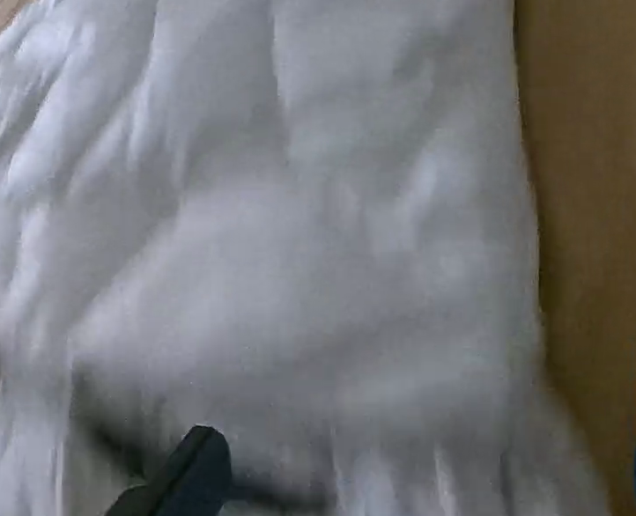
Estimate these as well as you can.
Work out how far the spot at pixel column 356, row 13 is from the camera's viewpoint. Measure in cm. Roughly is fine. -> Roughly 20 centimetres from the viewpoint.
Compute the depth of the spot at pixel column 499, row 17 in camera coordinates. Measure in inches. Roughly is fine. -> Somewhere near 7 inches.
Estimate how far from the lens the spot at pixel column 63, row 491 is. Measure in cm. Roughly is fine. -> It's about 16 centimetres away.
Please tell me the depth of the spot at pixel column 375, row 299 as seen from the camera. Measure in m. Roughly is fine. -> I'd say 0.14 metres.
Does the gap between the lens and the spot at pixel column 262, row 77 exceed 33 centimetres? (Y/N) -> N
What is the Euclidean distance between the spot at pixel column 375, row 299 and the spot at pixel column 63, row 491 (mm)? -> approx 127 millimetres
